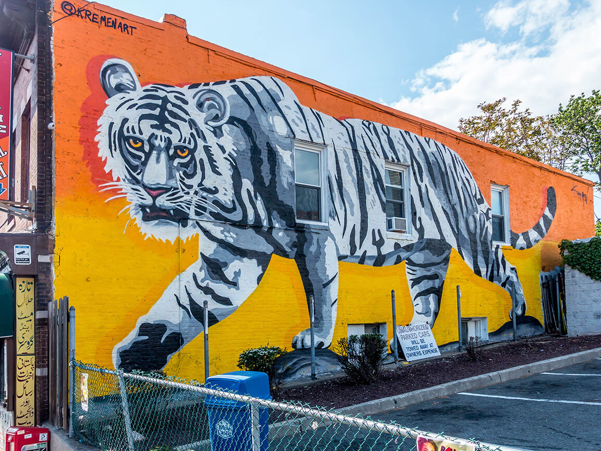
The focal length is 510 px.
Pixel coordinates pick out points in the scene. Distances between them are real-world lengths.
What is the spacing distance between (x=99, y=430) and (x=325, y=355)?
518 cm

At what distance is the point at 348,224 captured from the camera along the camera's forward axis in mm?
11360

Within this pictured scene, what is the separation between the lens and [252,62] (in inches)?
405

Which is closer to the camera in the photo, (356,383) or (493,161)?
(356,383)

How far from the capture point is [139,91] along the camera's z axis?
8.76 m

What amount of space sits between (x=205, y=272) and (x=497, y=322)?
940 cm

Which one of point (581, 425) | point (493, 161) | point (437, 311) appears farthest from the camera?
point (493, 161)

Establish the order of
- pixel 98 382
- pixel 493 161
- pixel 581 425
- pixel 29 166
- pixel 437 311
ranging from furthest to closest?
pixel 493 161 → pixel 437 311 → pixel 29 166 → pixel 98 382 → pixel 581 425

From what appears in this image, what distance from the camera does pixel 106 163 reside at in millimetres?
8256

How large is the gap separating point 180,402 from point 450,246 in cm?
869

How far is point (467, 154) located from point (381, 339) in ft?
23.8

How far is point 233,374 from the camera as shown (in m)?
5.18

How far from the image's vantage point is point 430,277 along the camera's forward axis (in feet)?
42.2

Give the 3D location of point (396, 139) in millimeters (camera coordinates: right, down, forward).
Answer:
(2418, -2169, 12786)

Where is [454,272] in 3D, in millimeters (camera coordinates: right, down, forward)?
(4074, 1251, 13520)

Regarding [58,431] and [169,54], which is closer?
[58,431]

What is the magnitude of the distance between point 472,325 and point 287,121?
7.82m

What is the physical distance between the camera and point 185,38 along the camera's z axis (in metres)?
9.48

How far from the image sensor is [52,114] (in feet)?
25.8

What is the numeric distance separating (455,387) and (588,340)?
7.07m

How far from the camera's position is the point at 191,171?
9.12 metres

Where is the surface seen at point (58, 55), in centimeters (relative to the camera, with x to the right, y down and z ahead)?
(-386, -271, 810)

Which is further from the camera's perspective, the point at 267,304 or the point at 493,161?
the point at 493,161
